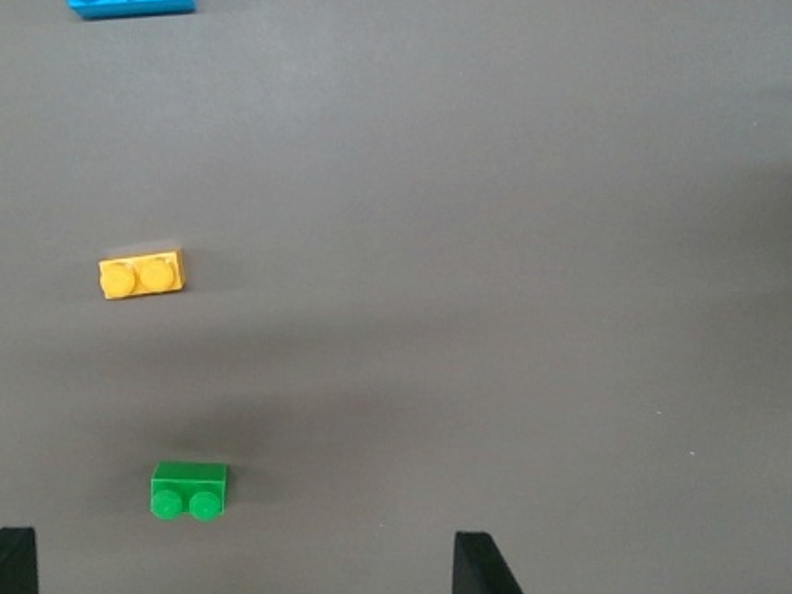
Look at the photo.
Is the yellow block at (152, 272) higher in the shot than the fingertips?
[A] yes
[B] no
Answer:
A
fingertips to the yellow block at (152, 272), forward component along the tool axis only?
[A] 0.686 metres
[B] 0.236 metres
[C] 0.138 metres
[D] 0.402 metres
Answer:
D
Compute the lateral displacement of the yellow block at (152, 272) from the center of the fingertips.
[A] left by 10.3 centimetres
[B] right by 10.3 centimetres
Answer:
A
